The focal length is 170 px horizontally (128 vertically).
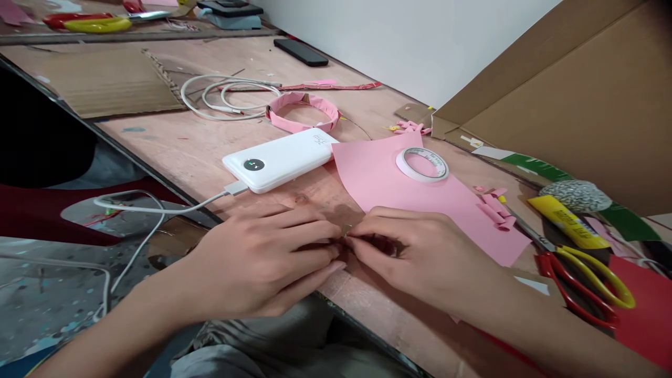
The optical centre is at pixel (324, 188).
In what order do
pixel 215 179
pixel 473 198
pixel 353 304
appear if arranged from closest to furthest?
pixel 353 304 < pixel 215 179 < pixel 473 198

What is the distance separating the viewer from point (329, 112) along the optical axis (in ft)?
1.01

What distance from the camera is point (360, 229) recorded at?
0.529 feet

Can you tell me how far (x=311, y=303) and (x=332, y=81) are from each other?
0.54 metres

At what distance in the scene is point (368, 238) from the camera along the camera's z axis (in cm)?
18.1

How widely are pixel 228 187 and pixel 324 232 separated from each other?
0.390 feet

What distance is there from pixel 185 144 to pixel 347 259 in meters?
0.27

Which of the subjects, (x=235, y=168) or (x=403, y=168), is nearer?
(x=235, y=168)

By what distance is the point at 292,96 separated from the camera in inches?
11.59

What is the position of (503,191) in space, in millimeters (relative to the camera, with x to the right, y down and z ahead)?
(325, 7, 302)

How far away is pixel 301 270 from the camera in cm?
11.5

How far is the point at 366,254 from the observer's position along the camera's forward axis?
15.0cm

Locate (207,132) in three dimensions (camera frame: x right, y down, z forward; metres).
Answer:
(-0.163, -0.103, 0.230)

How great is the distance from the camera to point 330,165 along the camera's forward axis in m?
0.25

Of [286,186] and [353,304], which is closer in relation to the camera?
[353,304]

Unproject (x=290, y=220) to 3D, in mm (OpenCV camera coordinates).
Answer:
(-29, 35, 138)

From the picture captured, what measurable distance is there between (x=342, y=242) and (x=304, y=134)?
0.627 ft

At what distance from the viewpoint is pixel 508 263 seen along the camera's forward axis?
22.3 centimetres

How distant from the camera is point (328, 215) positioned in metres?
0.20

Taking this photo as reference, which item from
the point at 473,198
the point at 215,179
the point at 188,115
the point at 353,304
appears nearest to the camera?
the point at 353,304

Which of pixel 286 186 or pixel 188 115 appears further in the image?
pixel 188 115

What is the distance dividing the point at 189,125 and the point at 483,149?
0.52 meters

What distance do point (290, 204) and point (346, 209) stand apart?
7.1cm
